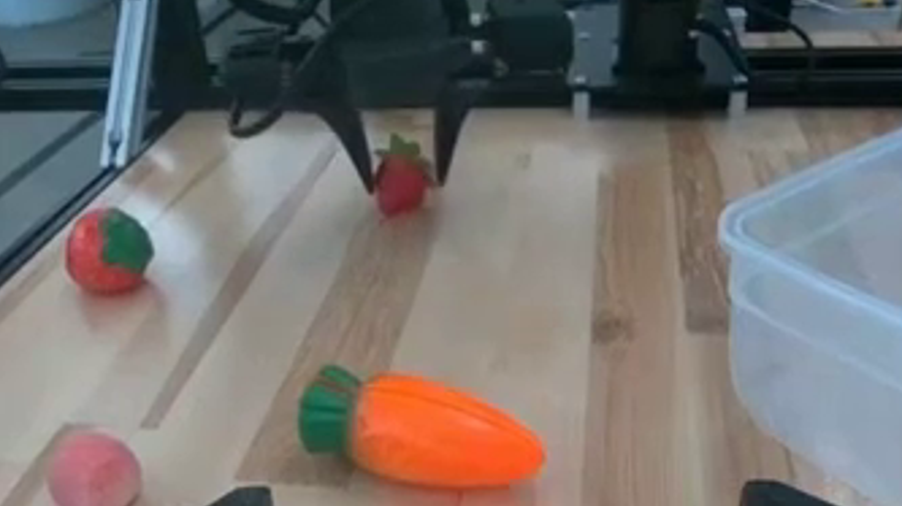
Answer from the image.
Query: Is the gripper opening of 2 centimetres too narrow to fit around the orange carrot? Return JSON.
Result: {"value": true}
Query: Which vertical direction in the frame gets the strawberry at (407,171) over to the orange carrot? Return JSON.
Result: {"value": "down"}
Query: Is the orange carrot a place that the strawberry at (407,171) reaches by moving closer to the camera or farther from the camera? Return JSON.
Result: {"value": "closer"}
